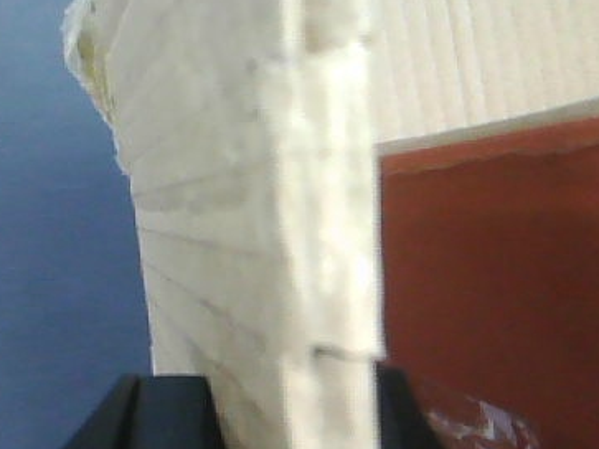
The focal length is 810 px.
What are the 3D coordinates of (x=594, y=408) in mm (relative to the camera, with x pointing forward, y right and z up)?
(152, 53, -33)

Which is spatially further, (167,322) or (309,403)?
(167,322)

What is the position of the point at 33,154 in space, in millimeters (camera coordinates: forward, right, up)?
(540, -180, 48)

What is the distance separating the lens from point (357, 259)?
7.5cm

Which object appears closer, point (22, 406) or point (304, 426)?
point (304, 426)

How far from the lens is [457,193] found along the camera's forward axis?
0.549ft

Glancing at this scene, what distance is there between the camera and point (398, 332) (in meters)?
0.225

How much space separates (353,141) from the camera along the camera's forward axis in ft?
0.242

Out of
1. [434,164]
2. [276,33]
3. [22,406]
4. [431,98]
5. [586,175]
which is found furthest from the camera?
[22,406]

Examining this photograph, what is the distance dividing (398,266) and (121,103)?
0.264 ft

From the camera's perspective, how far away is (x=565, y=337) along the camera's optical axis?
6.03 inches

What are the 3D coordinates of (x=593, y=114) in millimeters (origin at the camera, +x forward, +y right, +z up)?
(122, 43, 16)

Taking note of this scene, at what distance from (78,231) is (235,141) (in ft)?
1.528

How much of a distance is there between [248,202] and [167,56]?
0.124ft

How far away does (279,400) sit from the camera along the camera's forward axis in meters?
0.077

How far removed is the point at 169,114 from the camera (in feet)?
0.400

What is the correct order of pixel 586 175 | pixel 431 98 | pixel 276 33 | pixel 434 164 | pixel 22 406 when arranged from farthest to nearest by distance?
pixel 22 406, pixel 431 98, pixel 434 164, pixel 586 175, pixel 276 33

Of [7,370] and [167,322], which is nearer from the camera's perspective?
[167,322]

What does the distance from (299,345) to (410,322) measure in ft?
0.477

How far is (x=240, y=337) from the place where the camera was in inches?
3.62

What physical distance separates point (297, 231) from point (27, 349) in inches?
17.75

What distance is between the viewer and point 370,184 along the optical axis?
74 millimetres

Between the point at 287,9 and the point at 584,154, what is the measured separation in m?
0.070
